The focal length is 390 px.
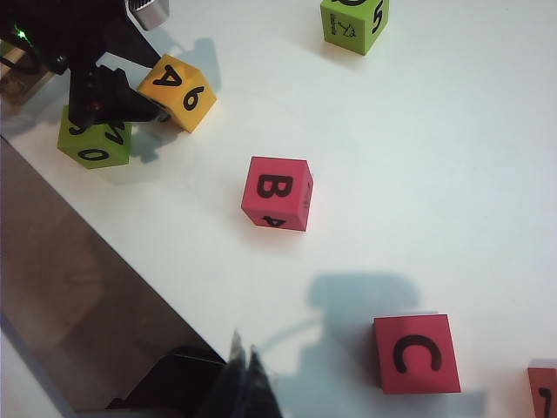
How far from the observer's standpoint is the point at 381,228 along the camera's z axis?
0.362 meters

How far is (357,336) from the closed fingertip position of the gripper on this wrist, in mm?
259

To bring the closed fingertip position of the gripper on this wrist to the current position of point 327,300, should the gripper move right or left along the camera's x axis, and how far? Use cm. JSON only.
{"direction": "right", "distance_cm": 4.8}

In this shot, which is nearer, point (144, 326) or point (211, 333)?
point (211, 333)

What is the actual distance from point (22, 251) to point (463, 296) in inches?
55.07

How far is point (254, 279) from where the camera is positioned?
0.368 m

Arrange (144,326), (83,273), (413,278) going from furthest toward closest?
(83,273) → (144,326) → (413,278)

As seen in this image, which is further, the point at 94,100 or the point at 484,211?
the point at 484,211

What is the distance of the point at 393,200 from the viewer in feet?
1.208

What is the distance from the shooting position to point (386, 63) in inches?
16.57

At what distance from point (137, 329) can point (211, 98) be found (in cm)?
91.5

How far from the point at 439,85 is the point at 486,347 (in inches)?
9.76

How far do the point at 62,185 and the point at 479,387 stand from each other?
1.491 feet

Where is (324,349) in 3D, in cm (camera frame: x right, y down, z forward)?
(3.5, 12.0, 33.6)

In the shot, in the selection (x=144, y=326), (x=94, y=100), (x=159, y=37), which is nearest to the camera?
(x=94, y=100)

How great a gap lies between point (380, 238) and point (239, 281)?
0.446 ft

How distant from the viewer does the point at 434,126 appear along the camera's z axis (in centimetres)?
38.6

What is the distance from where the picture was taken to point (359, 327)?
33.6 centimetres

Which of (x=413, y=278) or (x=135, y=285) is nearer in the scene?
(x=413, y=278)

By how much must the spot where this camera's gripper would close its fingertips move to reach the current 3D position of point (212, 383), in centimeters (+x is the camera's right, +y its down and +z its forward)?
(-15.9, 38.1, 85.0)

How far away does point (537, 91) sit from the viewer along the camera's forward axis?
1.240ft

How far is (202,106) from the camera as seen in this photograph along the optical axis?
43.0 centimetres

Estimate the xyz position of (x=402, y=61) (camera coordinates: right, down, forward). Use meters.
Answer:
(0.125, -0.154, 0.418)

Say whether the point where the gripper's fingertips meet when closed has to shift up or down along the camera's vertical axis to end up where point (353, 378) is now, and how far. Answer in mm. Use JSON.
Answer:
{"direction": "down", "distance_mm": 102}

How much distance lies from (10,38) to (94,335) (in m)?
1.059

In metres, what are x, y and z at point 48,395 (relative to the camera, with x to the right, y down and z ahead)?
(-0.225, 0.180, 0.379)

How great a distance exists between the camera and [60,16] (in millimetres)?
304
